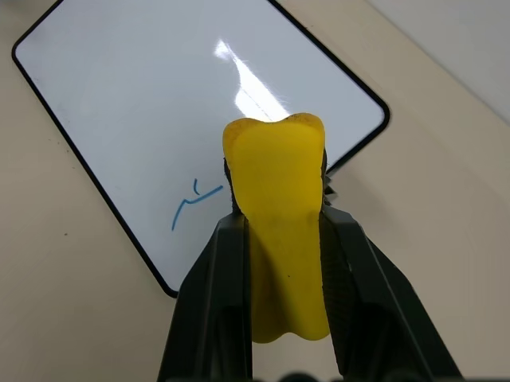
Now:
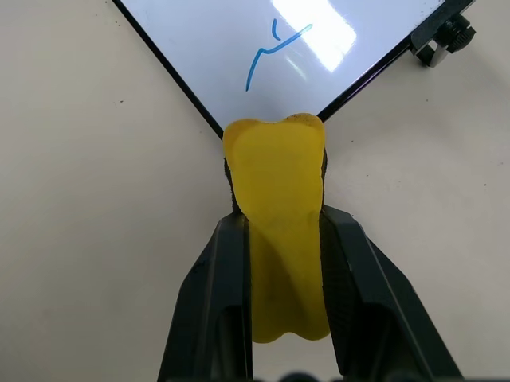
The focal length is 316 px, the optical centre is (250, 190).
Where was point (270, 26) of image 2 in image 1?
[192, 183]
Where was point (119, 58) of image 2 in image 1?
[69, 197]
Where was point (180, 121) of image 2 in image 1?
[115, 252]
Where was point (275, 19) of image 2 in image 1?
[196, 179]
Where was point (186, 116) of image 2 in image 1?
[121, 248]
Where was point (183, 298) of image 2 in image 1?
on the gripper
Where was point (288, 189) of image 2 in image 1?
moved
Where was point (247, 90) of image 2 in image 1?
[173, 229]
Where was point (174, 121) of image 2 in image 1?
[110, 252]
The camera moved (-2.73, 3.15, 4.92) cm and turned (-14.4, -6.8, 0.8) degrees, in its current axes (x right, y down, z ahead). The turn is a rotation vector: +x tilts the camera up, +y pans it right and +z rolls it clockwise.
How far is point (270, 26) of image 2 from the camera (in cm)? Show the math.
Match in image 1: (192, 183)
Lens distortion: small
Without the rotation = (192, 183) rotated by (14.4, 6.8, -0.8) degrees = (228, 103)
Shift in y = 103 - 26 = 77 px
Pixels from centre = 103 - 190 = -87 px
Depth = (focal length × move down - pixels from centre × move ahead) / shift = (316 × 3.15 - (-87) × 4.92) / 77 = (995.4 - (-428.04)) / 77 = 1423.44 / 77 = 18.5 cm
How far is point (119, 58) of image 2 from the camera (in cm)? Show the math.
Match in image 1: (69, 197)
Lens distortion: small
Without the rotation = (69, 197) rotated by (14.4, 6.8, -0.8) degrees = (112, 120)
Shift in y = 120 - 58 = 62 px
Pixels from centre = 120 - 190 = -70 px
Depth = (focal length × move down - pixels from centre × move ahead) / shift = (316 × 3.15 - (-70) × 4.92) / 62 = (995.4 - (-344.4)) / 62 = 1339.8 / 62 = 21.6 cm
